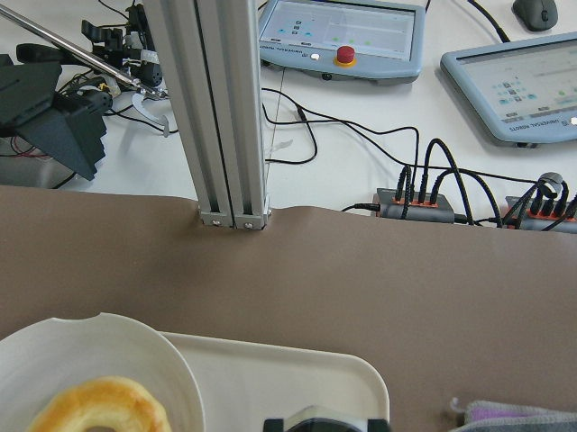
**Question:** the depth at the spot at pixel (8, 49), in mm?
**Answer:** 739 millimeters

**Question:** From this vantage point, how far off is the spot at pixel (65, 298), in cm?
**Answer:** 38.2 centimeters

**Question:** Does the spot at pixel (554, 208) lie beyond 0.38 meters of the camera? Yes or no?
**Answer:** yes

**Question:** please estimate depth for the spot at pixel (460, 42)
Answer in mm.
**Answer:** 775 millimeters

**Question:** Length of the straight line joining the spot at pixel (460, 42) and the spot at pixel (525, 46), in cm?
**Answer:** 11.0 centimeters

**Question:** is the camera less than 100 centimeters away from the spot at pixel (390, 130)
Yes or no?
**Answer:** yes

